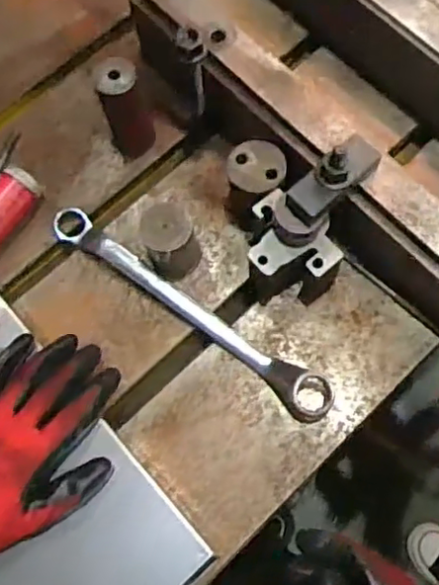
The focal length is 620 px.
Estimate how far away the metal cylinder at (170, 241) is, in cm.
54.2
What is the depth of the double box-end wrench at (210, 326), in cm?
54.8
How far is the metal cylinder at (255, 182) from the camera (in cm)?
55.3
